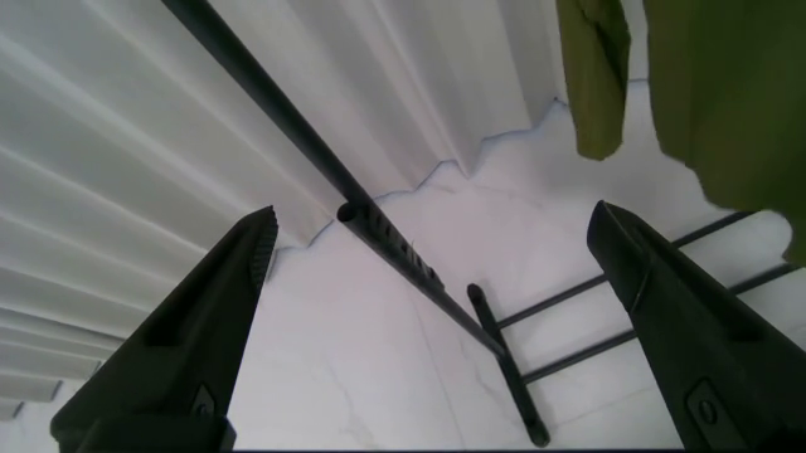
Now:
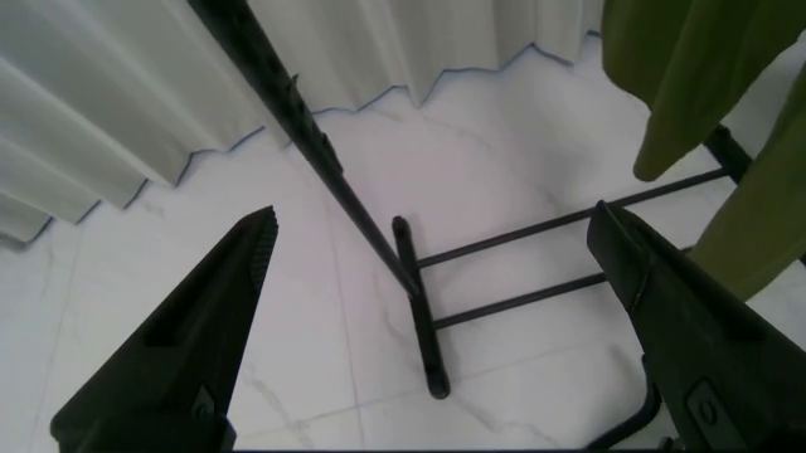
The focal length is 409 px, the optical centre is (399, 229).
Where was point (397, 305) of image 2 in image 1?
[486, 365]
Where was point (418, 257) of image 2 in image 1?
[497, 319]
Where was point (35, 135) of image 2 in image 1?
[160, 261]
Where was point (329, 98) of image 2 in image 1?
[388, 183]
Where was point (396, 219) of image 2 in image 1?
[470, 287]
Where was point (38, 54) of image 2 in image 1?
[163, 203]
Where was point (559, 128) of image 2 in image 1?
[601, 181]
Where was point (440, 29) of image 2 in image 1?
[476, 111]
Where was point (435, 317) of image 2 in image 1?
[522, 373]
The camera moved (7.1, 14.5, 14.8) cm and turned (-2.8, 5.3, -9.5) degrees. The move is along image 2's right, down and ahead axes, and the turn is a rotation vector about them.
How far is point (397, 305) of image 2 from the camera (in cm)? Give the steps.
Same point in image 1: (486, 365)
Lens distortion: small
Corrected for the turn = (486, 365) rotated by (2.8, -5.3, 9.5) degrees = (425, 351)
Shift in y = 351 − 305 = 46 px
Pixels from centre = 351 − 229 = 122 px
Depth = (focal length × move down − pixels from centre × move ahead) / shift = (409 × 14.5 − 122 × 14.8) / 46 = (5930.5 − 1805.6) / 46 = 4124.9 / 46 = 89.7 cm
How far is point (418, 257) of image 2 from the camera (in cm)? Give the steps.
Same point in image 1: (497, 319)
Lens distortion: small
Corrected for the turn = (497, 319) rotated by (2.8, -5.3, 9.5) degrees = (443, 308)
Shift in y = 308 − 257 = 51 px
Pixels from centre = 308 − 229 = 79 px
Depth = (focal length × move down − pixels from centre × move ahead) / shift = (409 × 14.5 − 79 × 14.8) / 51 = (5930.5 − 1169.2) / 51 = 4761.3 / 51 = 93.4 cm
